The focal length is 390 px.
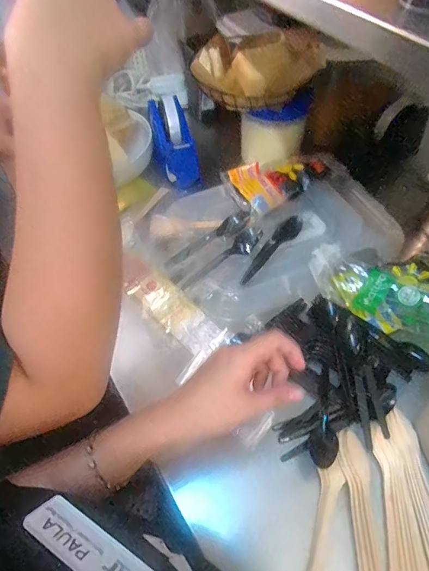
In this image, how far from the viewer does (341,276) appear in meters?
0.527

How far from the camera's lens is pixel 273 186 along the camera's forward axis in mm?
616

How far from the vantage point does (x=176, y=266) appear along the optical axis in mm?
548

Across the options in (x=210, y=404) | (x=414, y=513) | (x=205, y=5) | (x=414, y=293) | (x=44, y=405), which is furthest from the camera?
(x=205, y=5)

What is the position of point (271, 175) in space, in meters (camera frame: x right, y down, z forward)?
(0.092, -0.177, 0.623)

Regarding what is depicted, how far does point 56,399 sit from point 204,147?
2.180 feet

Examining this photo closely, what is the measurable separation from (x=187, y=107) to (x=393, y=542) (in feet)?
2.604

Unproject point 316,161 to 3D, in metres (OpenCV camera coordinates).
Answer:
(0.164, -0.200, 0.624)

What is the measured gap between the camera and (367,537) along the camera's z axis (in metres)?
0.375

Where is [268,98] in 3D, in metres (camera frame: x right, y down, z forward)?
(0.079, -0.272, 0.564)

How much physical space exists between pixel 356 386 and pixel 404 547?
15.5cm

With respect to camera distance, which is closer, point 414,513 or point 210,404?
point 210,404

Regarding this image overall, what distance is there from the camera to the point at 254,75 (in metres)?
0.533

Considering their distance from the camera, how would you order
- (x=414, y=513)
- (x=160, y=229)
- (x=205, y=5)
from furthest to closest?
(x=205, y=5), (x=160, y=229), (x=414, y=513)

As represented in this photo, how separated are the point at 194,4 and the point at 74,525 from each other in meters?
0.852

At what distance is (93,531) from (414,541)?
318mm

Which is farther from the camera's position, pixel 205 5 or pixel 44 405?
pixel 205 5

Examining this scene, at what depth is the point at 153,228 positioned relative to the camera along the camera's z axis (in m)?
0.598

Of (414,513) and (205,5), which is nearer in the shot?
(414,513)

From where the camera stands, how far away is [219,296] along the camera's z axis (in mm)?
514

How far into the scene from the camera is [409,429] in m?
0.417

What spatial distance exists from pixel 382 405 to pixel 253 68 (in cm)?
46.0

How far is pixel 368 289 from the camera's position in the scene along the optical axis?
20.26 inches
